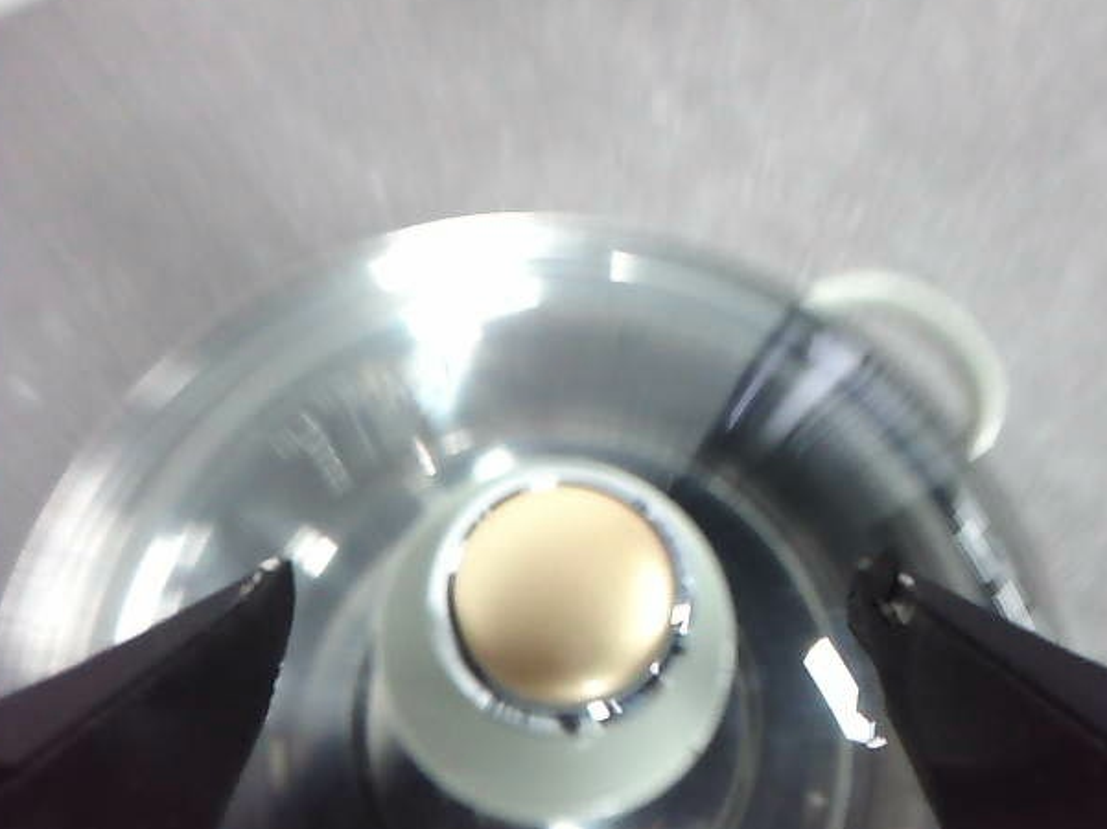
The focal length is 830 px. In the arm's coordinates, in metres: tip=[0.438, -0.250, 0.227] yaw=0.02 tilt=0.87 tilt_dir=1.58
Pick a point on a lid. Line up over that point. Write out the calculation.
Lid: at (619, 671)
Going straight down, the gripper lands at: (576, 617)
Offset right in the image ≈ 0.008 m
Offset up in the image ≈ -0.009 m
Image right, in the arm's axes = (cos(yaw), sin(yaw)) = (cos(0.02), sin(0.02)) = (1.000, 0.020)
Image up, in the arm's axes = (-sin(yaw), cos(yaw)) = (-0.020, 1.000)
Move = offset right × image right + offset up × image up = 0.008 × (1.000, 0.020) + (-0.009) × (-0.020, 1.000) = (0.008, -0.009) m
Target = tip + move = (0.438, -0.250) + (0.008, -0.009) = (0.446, -0.259) m
Length of the move = √(0.008² + (-0.009)²) = 0.012 m
Lined up to begin with (within 0.02 m)? 0.012 < 0.02, so yes
